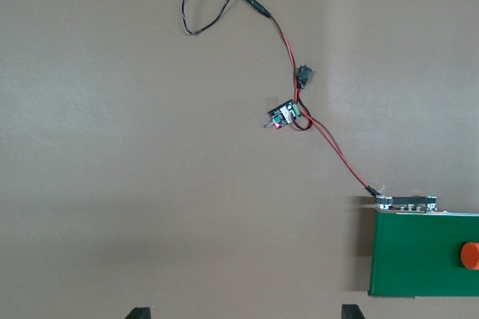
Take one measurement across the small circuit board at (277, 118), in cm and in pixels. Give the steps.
Physical span ≈ 6.3 cm
Endpoints: (265, 125), (297, 108)
Apparent span = √((297 − 265)² + (125 − 108)²) = 36 px
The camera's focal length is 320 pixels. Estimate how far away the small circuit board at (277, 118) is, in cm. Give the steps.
Depth = focal length × physical span / apparent span = 320 × 6.3 / 36 = 56.0 cm
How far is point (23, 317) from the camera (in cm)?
59.9
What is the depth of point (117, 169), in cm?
57.6
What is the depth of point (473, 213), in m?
0.571
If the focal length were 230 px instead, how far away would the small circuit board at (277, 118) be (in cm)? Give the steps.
Depth = focal length × physical span / apparent span = 230 × 6.3 / 36 = 40.2 cm
